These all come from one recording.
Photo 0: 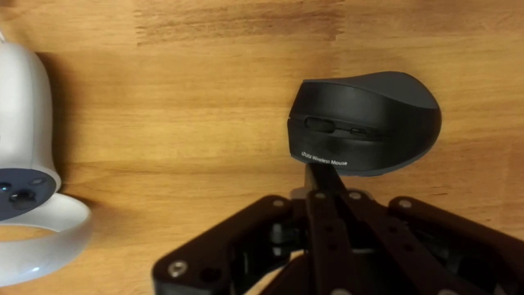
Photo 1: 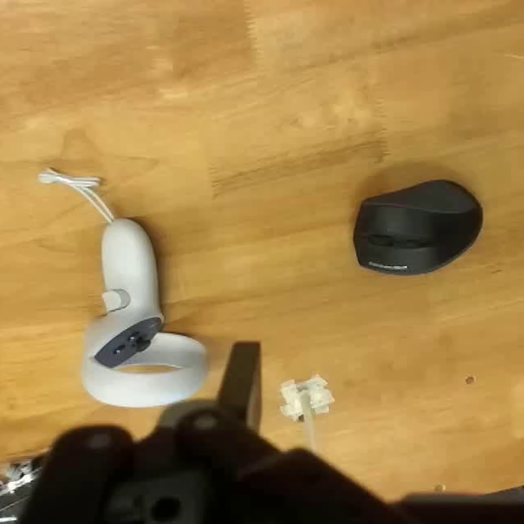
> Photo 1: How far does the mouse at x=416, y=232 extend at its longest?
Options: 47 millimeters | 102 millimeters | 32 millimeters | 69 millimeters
102 millimeters
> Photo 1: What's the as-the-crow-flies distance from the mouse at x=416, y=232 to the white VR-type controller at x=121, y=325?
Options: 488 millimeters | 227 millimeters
227 millimeters
